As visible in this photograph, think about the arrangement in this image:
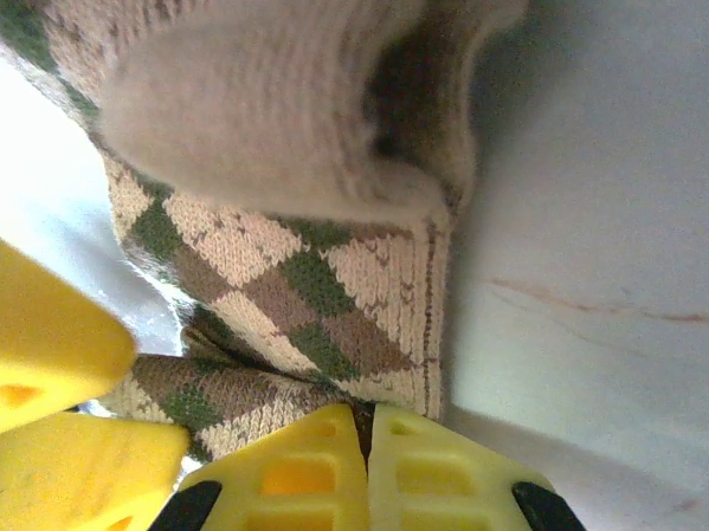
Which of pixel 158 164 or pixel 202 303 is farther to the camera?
pixel 202 303

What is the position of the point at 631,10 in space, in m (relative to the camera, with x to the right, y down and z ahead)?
(0.026, -0.024, 0.042)

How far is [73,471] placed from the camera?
101mm

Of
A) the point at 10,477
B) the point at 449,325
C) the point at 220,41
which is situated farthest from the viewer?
the point at 10,477

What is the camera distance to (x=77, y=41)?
0.069m

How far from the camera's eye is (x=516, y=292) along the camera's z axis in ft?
0.218

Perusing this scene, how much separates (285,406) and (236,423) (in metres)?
0.013

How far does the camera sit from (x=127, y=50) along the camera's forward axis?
6.6cm

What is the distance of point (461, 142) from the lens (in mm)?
56

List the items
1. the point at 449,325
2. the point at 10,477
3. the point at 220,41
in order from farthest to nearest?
the point at 10,477, the point at 449,325, the point at 220,41

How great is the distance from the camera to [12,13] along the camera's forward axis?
0.233 feet

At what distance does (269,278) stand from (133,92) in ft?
0.118

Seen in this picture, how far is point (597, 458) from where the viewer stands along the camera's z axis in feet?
0.244

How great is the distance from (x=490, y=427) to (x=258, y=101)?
6.9 centimetres

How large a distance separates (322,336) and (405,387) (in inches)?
0.67

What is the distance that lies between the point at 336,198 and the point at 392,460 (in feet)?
0.130

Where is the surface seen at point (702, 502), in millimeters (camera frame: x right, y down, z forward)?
(51, 35, 67)

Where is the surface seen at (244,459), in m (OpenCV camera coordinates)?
(-0.016, 0.029, 0.070)

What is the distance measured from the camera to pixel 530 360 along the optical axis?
2.81 inches

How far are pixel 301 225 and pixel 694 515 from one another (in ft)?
0.246

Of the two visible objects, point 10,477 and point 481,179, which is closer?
point 481,179

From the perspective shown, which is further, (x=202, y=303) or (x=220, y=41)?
(x=202, y=303)

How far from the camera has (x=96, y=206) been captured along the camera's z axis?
0.463ft
